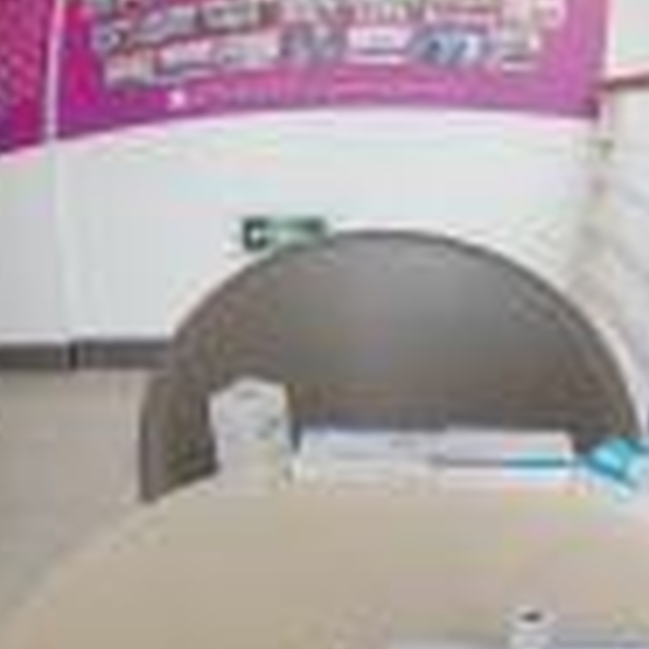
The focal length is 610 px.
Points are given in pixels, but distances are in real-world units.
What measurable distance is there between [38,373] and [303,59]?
186.2 centimetres

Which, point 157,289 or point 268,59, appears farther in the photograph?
point 157,289

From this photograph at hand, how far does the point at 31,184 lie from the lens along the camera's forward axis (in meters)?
2.451

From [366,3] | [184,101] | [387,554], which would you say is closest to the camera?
[387,554]

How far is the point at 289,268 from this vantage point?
111.3 cm

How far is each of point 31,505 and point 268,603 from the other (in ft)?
5.805

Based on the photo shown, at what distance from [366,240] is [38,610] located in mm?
886

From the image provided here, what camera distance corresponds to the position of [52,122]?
7.645ft

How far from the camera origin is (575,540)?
1.229 ft

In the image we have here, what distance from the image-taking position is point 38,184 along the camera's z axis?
244.4cm

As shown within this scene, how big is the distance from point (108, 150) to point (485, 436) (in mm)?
2309

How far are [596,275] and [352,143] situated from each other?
981 millimetres

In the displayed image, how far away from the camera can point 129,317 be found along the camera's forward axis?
8.487ft

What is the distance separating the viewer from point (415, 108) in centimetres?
206.2

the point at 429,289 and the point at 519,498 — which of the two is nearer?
the point at 519,498

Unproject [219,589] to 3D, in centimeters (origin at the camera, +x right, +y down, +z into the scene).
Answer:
(-7.5, 16.3, 36.3)

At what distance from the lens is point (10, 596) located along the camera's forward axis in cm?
139.7

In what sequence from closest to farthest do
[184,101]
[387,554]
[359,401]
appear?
[387,554] < [359,401] < [184,101]

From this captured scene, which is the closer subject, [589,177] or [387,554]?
[387,554]

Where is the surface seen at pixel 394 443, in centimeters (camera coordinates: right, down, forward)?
(5.5, 9.5, 48.5)

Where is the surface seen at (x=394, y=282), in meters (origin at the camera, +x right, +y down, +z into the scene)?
(0.123, -0.076, 1.100)

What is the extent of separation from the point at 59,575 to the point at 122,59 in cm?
230.6

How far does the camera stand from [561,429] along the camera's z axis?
37.68 inches
